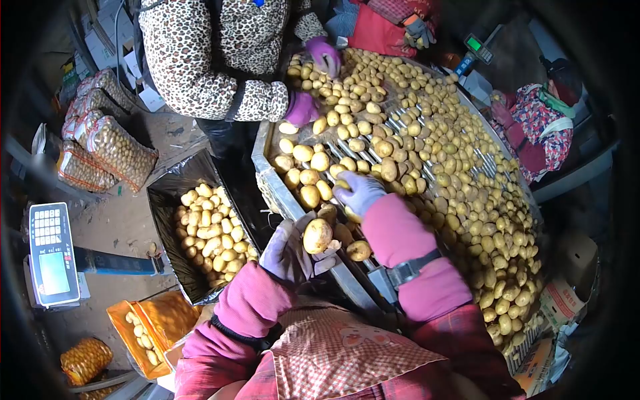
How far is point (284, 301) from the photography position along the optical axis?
279 mm

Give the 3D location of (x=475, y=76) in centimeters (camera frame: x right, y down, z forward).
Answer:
(128.5, -96.1, 102.8)

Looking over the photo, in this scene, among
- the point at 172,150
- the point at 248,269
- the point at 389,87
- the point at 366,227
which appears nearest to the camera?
the point at 248,269

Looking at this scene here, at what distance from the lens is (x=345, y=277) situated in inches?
14.59

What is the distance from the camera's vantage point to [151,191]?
19.91 inches

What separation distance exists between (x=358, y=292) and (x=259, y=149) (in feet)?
1.20

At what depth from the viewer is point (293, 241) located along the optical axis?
1.108ft

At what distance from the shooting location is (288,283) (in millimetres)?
296

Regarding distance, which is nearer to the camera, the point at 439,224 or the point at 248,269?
the point at 248,269

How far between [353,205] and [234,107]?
0.980ft

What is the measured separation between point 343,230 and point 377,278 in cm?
13.2

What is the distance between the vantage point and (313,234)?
0.33 metres

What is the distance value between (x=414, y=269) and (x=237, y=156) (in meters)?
0.84

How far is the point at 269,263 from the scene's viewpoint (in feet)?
0.96

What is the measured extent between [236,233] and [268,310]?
1.491ft

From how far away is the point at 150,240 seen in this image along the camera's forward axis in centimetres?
95.5

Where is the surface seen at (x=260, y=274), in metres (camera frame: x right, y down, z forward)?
(-0.079, 0.115, 0.279)

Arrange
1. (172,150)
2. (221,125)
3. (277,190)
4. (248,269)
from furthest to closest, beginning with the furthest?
(172,150)
(221,125)
(277,190)
(248,269)

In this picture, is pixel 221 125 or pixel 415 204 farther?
pixel 221 125

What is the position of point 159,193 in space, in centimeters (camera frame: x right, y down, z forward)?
(-53.5, -1.2, 56.1)

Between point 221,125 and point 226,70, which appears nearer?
point 226,70

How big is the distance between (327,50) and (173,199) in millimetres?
715

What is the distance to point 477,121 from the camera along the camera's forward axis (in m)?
0.65
